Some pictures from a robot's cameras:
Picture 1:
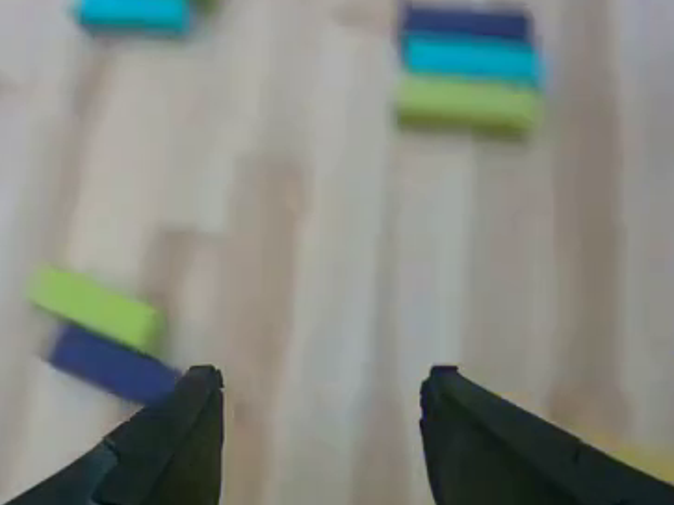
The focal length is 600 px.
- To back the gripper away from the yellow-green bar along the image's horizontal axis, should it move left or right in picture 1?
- left
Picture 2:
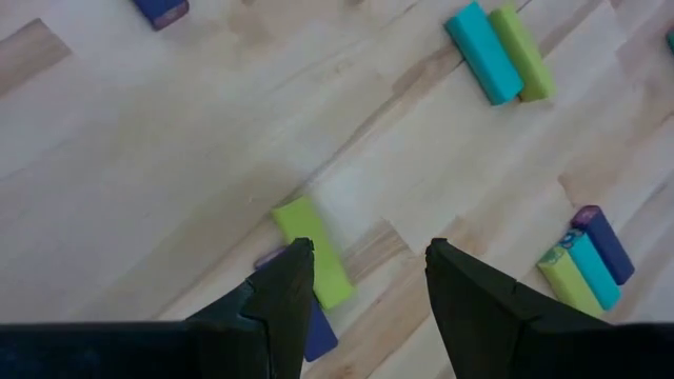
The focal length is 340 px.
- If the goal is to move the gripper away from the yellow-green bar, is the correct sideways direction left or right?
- left
